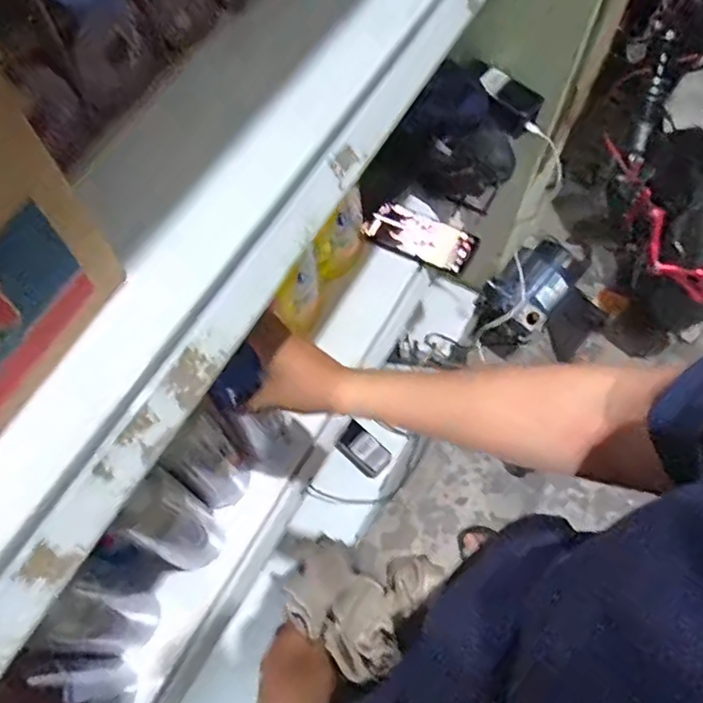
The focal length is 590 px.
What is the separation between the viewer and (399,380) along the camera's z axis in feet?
1.48

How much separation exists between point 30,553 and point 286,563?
0.91 m

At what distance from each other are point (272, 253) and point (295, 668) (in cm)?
27.9

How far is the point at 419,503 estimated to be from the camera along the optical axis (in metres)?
1.24

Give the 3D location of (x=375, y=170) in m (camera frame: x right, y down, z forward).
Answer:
(0.035, -0.257, 0.833)

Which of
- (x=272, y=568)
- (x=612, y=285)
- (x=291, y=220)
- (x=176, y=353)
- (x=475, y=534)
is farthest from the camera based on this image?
(x=612, y=285)

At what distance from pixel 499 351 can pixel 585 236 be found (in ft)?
1.90

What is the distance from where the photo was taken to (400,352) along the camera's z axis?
49.78 inches

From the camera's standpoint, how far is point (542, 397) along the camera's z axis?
38.2 cm

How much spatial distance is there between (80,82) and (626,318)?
4.718 ft

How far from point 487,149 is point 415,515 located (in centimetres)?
77.7

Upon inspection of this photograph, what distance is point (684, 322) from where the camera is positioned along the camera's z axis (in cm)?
145.4

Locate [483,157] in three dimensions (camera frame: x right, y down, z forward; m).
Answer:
(0.173, -0.253, 0.766)

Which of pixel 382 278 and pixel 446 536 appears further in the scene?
pixel 446 536

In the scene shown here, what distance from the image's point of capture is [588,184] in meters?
1.65

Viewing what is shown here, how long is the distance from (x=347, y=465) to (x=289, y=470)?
0.51 m

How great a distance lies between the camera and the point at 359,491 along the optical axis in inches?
45.87

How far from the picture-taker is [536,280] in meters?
1.33

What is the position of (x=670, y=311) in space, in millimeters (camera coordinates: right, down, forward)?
(787, -100, 1445)

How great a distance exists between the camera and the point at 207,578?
2.100 feet

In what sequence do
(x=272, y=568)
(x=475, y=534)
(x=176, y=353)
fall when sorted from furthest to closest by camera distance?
(x=475, y=534) > (x=272, y=568) > (x=176, y=353)

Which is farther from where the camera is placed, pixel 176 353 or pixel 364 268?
pixel 364 268

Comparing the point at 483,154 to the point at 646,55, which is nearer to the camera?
the point at 483,154
